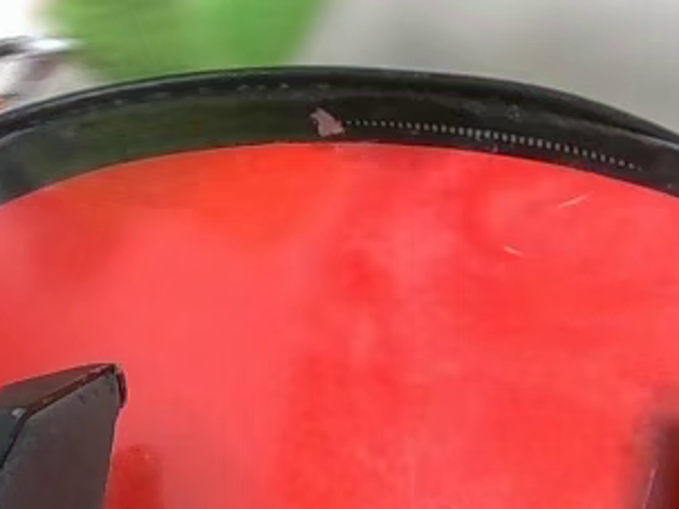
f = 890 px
Looking at the spot at pixel [471, 456] and the spot at pixel [588, 207], the camera sits closer to the spot at pixel [471, 456].
Seen from the camera, the spot at pixel [254, 451] lies at a depth of 4 inches.
In this image, the depth of the spot at pixel [339, 424] is roughly 4 inches.
Along the camera's viewing axis, the spot at pixel [317, 324] is 5 inches out.
